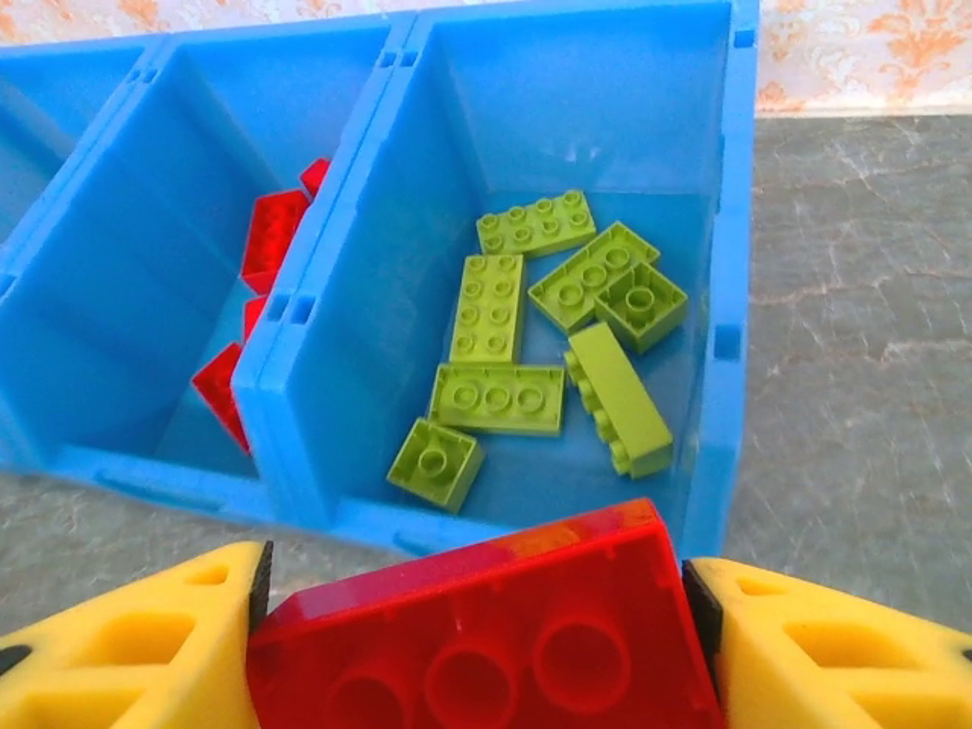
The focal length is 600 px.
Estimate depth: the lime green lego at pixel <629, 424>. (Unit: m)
Approximately 0.246 m

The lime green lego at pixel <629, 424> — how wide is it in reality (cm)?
Approximately 2.4 cm

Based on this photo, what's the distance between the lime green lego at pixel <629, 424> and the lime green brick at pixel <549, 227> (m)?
Approximately 0.134 m

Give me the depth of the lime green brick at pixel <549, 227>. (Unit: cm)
Approximately 33.0 cm

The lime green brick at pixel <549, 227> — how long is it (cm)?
Approximately 6.3 cm

